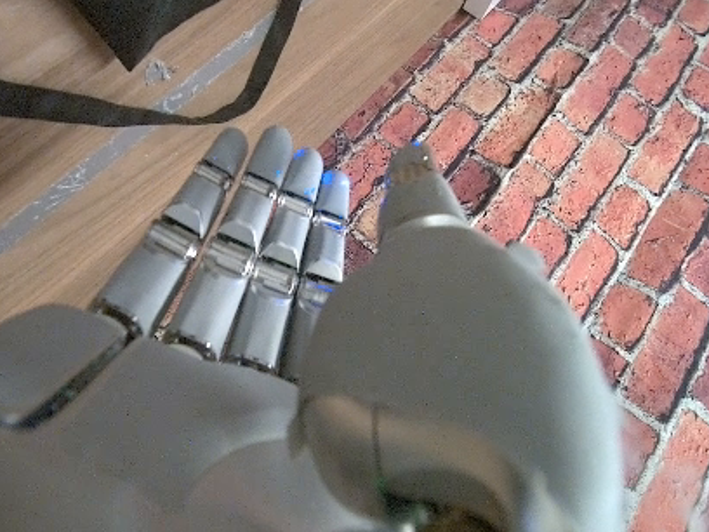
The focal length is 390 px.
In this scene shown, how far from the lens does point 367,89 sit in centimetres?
63.1

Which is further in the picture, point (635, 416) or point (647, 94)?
point (647, 94)

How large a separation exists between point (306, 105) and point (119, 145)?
267 millimetres

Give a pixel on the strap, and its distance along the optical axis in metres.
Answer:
[16,96], 0.165 metres

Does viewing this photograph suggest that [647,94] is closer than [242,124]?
No

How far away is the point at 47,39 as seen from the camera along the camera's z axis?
0.166 meters

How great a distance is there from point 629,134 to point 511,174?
0.756 feet

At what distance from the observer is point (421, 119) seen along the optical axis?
66.4 cm

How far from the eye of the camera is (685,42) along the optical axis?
0.840 meters

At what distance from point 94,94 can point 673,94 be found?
0.920 meters

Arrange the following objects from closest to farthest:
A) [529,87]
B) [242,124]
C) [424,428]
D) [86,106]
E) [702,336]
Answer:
1. [424,428]
2. [86,106]
3. [242,124]
4. [702,336]
5. [529,87]

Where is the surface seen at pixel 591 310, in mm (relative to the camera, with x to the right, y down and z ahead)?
(324, 59, 615)

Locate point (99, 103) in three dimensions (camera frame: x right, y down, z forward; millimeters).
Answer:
(-153, -91, 209)

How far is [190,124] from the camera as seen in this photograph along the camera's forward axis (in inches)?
11.46

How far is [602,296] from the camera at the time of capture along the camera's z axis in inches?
24.64

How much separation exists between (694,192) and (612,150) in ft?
0.437

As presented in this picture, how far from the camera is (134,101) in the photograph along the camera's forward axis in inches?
9.23

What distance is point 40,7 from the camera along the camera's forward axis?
157 millimetres
